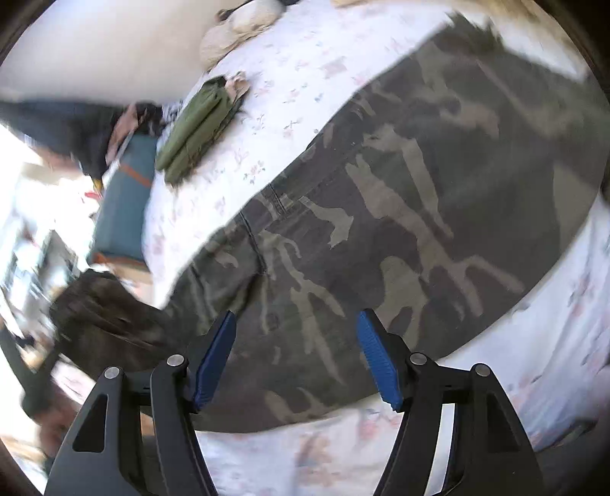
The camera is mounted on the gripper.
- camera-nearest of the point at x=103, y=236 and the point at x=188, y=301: The point at x=188, y=301.
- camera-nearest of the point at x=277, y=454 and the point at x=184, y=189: The point at x=277, y=454.
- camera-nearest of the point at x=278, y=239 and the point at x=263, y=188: The point at x=278, y=239.
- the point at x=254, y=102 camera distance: 417 mm.
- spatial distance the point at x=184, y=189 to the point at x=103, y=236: 307 mm.
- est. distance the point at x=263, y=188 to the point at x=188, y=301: 221 mm.
